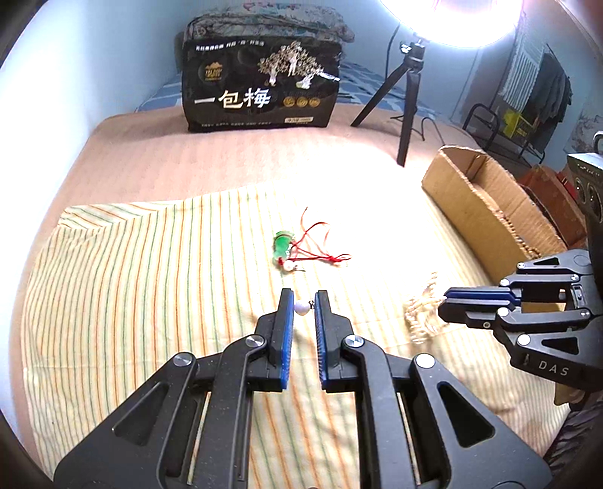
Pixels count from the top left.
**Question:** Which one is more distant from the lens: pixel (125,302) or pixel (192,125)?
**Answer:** Pixel (192,125), I'd say.

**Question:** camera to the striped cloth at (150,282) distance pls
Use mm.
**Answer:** 149 millimeters or so.

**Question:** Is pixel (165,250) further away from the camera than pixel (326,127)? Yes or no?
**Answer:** no

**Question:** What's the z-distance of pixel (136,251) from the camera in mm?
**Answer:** About 163 millimeters.

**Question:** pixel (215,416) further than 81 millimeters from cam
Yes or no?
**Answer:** no

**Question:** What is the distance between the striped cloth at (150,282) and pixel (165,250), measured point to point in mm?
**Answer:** Close to 31 millimeters.

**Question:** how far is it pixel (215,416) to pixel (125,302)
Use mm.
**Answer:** They're about 144 millimeters apart.

